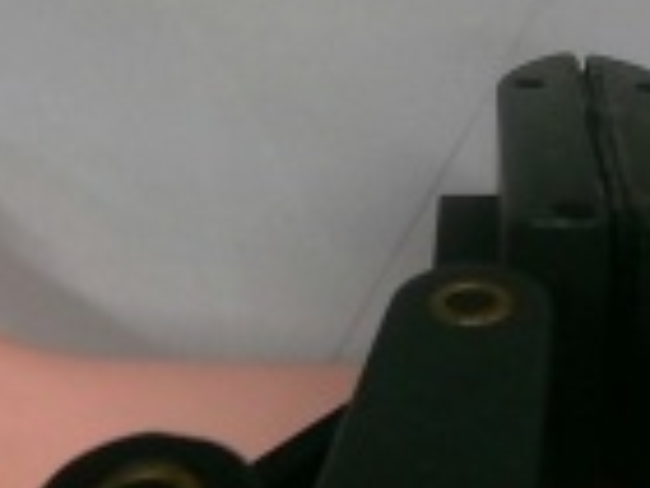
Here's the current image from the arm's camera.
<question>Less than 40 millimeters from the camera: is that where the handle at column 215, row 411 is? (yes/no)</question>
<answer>no</answer>
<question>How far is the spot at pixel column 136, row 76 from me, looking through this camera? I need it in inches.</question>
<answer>around 5.0 inches</answer>
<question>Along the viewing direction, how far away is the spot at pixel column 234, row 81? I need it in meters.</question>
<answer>around 0.125 meters</answer>
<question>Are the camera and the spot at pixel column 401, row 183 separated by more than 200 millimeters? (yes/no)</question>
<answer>no</answer>
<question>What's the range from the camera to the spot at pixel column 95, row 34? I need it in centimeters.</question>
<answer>around 12.8 centimeters</answer>
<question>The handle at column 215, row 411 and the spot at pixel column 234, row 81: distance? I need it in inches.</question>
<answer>around 1.9 inches</answer>
